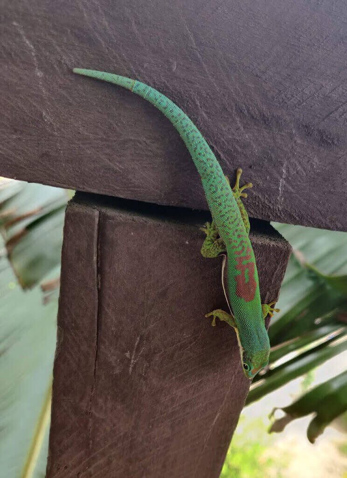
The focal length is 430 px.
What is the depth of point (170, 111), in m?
0.106
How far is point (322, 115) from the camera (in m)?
0.116
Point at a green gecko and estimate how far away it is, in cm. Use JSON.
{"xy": [218, 230], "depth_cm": 12.9}
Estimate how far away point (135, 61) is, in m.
0.105
